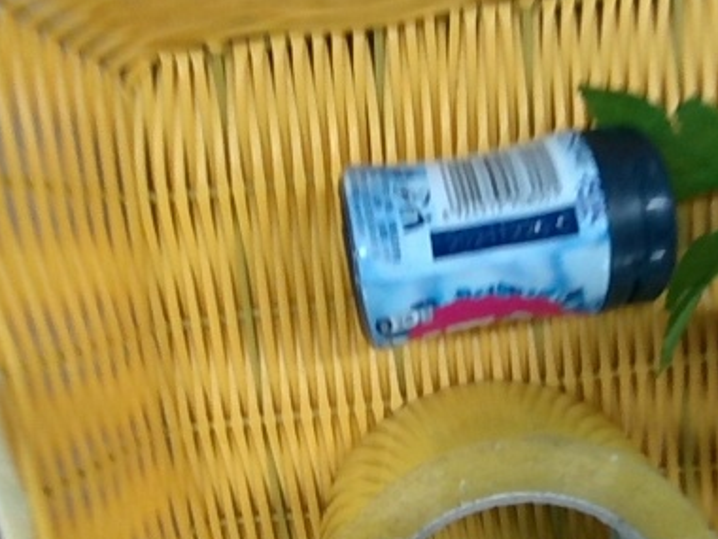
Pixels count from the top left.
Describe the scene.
A small container with a light blue and pink label and a dark lid lies on its side on a yellow woven surface. Green leaves poke in at the right, and part of a yellowish ring that looks like a roll of tape is at the bottom. The picture is somewhat blurry.

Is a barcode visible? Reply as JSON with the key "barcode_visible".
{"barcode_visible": true}

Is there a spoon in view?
No, there is no spoon in view.

Please report the distance between the lens and the small dark labelled bottle near (499, 237). Measure in mm. Leave out the unit.
172

